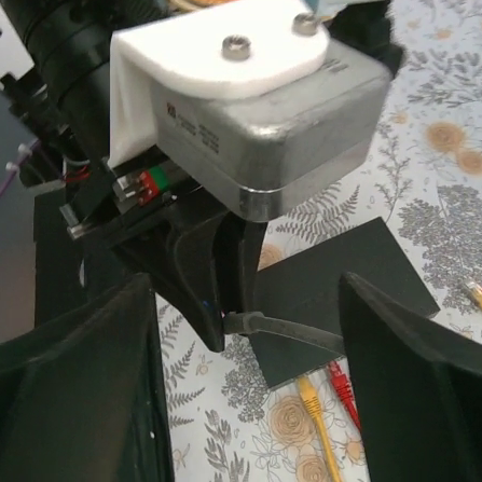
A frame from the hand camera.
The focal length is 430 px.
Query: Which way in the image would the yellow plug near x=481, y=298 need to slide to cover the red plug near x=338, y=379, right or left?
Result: left
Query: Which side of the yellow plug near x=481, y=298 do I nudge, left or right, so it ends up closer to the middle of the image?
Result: right
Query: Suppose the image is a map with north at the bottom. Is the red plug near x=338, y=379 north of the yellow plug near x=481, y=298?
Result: yes
